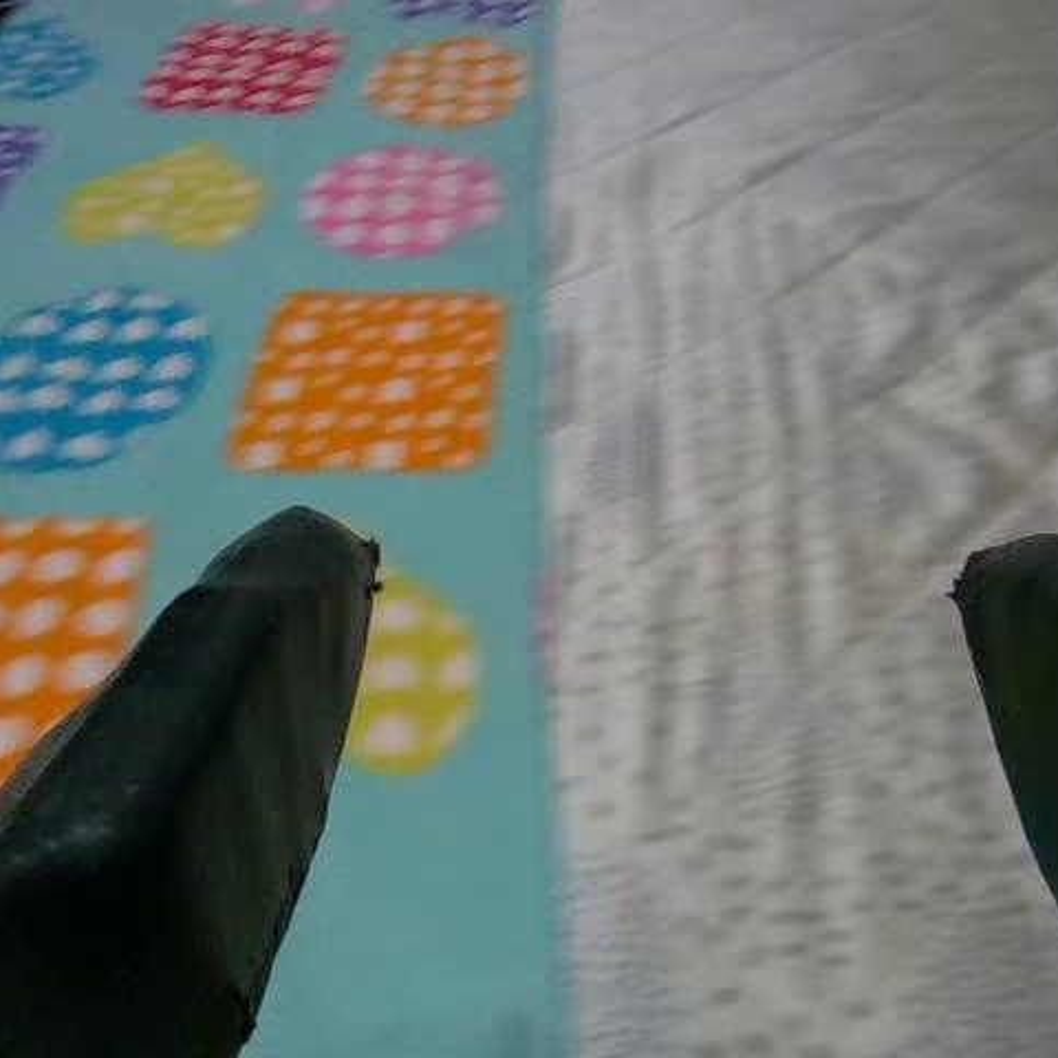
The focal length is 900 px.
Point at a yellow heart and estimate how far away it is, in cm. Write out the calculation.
Position in the image: (192, 197)
Endpoints: (75, 238), (255, 178)
Apparent size = √((255 - 75)² + (238 - 178)²) = 190 px
Real size ≈ 11.9 cm
Distance from the camera = focal length · real size / apparent size = 900 · 11.9 / 190 = 56.4 cm
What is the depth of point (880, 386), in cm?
51.8
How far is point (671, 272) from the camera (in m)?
0.573
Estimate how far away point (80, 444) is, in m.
0.460
